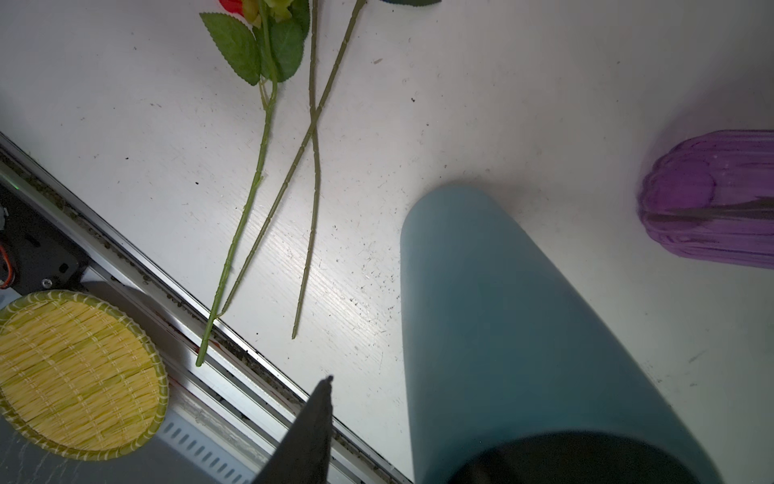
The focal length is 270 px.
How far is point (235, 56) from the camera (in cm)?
20.8
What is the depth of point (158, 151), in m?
0.256
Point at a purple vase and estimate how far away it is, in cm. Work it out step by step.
Position in the image: (708, 185)
Edges: (706, 134), (706, 259)
Span in pixels = 259 − 134 = 125 px
Physical span ≈ 10.1 cm
Distance from the camera = focal length × physical span ÷ span in pixels = 270 × 10.1 ÷ 125 = 21.8 cm
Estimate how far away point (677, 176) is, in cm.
23.5
